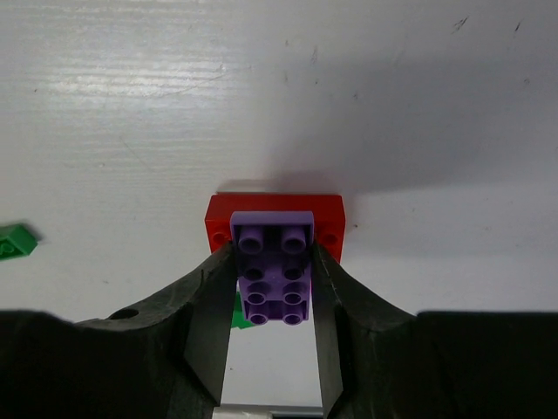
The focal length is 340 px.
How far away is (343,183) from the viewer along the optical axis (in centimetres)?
16.4

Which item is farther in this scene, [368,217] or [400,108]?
[368,217]

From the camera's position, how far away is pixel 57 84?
0.450 feet

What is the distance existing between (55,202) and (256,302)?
4.72 inches

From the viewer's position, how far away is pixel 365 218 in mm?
178

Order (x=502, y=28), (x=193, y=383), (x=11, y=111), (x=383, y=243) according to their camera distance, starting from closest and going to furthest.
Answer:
(x=193, y=383)
(x=502, y=28)
(x=11, y=111)
(x=383, y=243)

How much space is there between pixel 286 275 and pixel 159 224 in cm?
8.2

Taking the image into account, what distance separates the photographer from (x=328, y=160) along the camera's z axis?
0.512ft

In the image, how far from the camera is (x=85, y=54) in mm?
129

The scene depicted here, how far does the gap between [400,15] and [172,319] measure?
4.70 inches

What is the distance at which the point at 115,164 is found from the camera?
16.2cm

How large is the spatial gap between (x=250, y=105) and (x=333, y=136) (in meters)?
0.038

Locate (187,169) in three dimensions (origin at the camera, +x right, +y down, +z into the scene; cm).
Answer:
(-4.7, -1.8, 16.2)

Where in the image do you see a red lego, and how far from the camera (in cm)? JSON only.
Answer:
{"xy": [275, 202], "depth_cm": 16.3}

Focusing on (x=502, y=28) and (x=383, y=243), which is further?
(x=383, y=243)

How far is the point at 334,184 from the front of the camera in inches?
6.49

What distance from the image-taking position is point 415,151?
0.152 meters

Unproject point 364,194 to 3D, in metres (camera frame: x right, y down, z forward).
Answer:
(0.038, -0.007, 0.168)

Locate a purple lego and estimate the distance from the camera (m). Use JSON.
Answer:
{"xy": [275, 271], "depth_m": 0.147}
